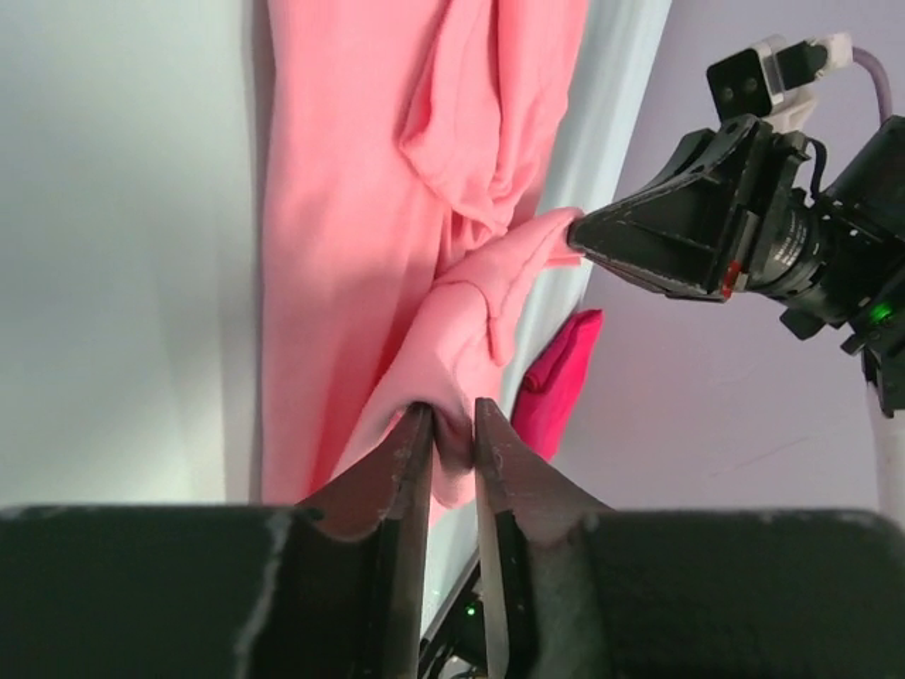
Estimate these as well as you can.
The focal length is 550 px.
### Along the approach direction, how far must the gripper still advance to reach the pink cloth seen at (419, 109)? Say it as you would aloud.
seven centimetres

